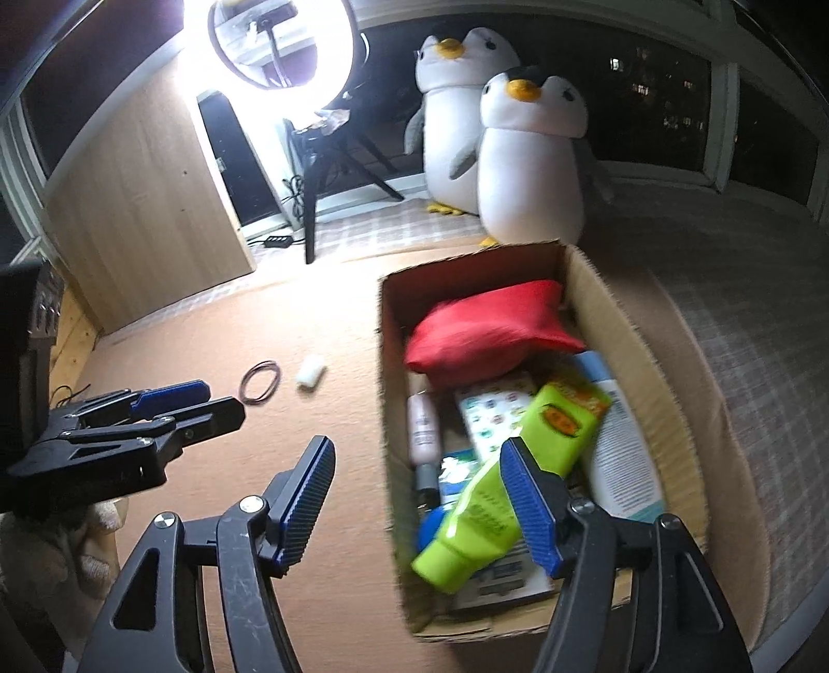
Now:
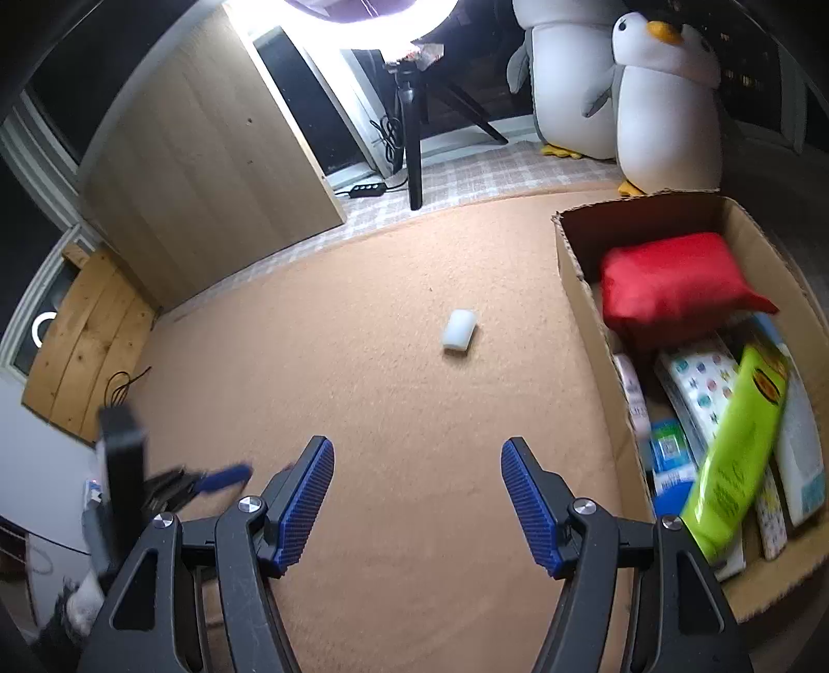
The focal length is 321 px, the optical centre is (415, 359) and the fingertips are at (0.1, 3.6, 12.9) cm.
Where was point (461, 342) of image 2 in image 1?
[310, 380]
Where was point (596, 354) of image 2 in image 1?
[393, 393]
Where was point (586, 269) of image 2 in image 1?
[408, 321]
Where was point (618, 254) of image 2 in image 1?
[439, 307]
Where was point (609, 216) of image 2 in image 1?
[436, 273]
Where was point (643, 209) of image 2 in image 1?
[472, 264]
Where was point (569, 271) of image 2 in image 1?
[388, 324]
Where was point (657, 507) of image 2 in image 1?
[429, 521]
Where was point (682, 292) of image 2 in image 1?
[468, 340]
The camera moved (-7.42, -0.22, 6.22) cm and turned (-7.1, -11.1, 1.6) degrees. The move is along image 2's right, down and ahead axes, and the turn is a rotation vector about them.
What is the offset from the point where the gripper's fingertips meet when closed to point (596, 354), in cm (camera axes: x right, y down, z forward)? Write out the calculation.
Same point in image 1: (393, 393)
Lens distortion: too large to triangulate
Depth by eye: about 16.2 cm
Right of the camera: about 10.3 cm
Down from the camera: about -0.3 cm
Offset = (right, down, depth) - fingertips = (10.3, -0.3, 16.2) - (0.1, 3.6, 12.9) = (10.2, -3.9, 3.3) cm
Is that point where the fingertips would close? no
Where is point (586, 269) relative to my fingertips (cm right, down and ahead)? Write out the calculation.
Same point in image 1: (408, 321)
Lens distortion: too large to triangulate
Depth by eye: about 21.6 cm
Right of the camera: about 13.2 cm
Down from the camera: about -6.9 cm
Offset = (right, down, depth) - fingertips = (13.2, -6.9, 21.6) - (0.1, 3.6, 12.9) = (13.1, -10.5, 8.7) cm
Is that point where the fingertips would close? no
